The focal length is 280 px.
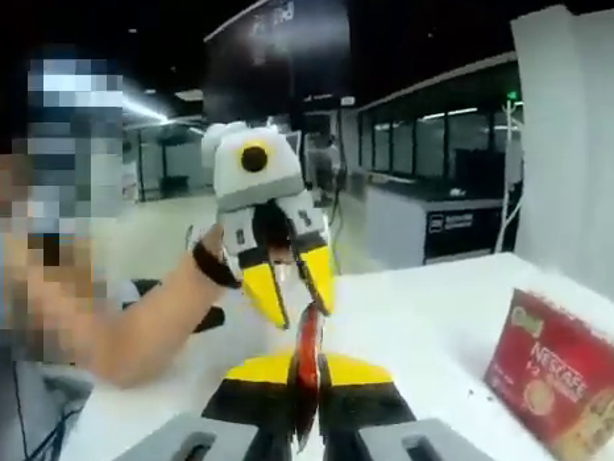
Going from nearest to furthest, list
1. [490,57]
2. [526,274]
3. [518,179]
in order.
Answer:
[526,274] < [518,179] < [490,57]

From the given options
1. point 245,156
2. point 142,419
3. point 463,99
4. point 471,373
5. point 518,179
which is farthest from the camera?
point 463,99

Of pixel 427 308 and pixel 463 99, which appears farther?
pixel 463 99

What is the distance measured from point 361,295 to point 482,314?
28.8 centimetres

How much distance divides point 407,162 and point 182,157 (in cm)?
408.4

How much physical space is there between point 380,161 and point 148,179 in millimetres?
4445

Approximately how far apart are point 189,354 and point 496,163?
344.8 centimetres

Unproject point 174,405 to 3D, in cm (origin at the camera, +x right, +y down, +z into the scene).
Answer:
(-18.7, 24.9, 30.5)

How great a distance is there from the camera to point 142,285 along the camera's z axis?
0.652m

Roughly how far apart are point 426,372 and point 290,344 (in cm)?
23.7

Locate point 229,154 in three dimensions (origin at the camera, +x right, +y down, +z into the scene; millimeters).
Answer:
(-63, -62, 216)

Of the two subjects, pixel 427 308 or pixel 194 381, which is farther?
pixel 427 308

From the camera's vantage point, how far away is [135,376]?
318 millimetres

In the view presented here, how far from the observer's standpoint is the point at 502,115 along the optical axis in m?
2.571

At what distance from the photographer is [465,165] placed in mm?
3176

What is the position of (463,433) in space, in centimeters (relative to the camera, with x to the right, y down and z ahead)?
(19.6, 26.1, 23.9)

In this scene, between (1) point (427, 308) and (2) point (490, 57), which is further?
(2) point (490, 57)

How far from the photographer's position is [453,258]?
2138mm

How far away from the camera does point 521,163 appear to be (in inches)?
66.54

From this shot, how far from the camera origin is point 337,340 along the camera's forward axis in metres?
0.470

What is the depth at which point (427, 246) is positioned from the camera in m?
2.062

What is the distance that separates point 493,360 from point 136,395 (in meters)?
0.530

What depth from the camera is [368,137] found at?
206.57 inches
